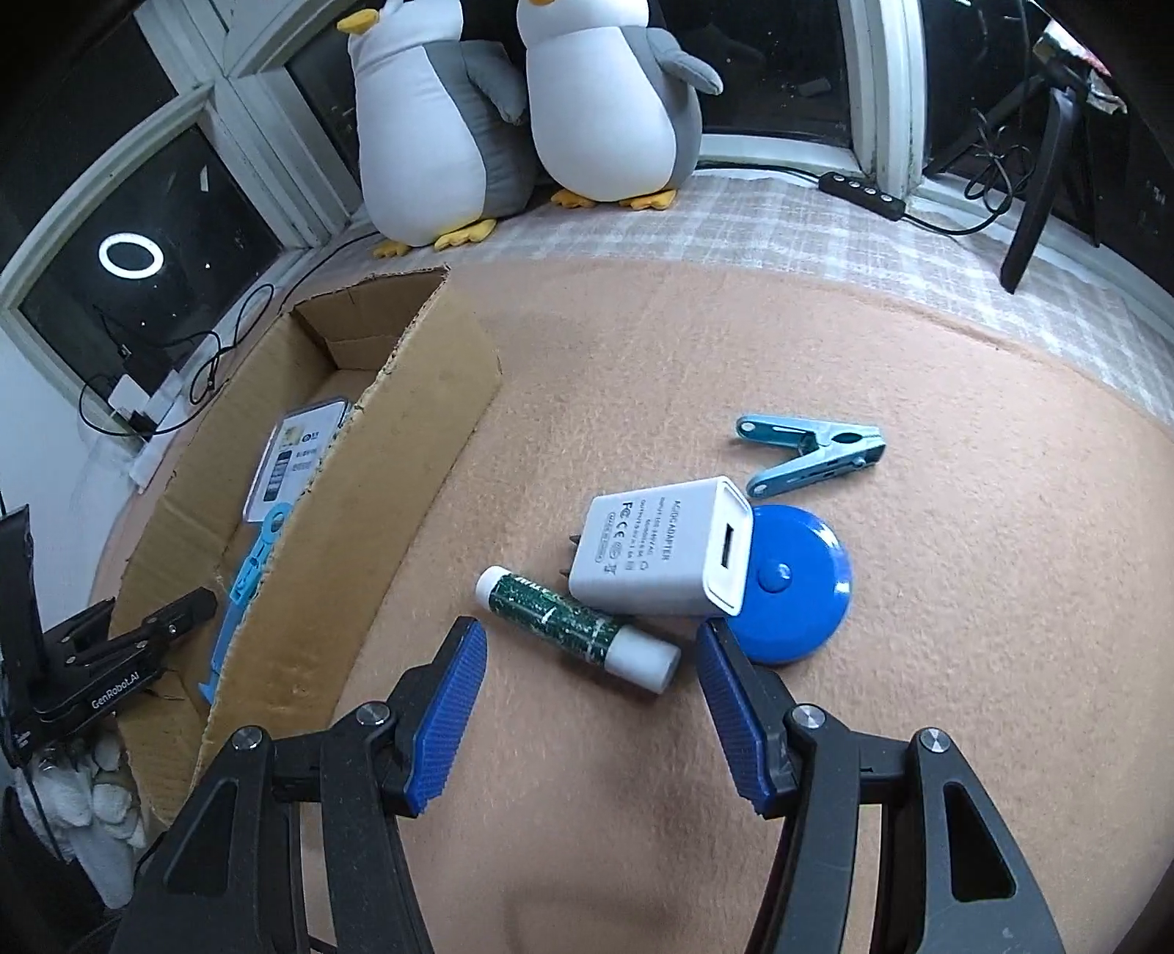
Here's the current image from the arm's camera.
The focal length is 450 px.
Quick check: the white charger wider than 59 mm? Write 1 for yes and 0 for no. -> 0
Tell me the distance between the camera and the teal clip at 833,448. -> 140 mm
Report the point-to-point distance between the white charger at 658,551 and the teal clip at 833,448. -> 77 mm
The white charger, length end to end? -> 51 mm
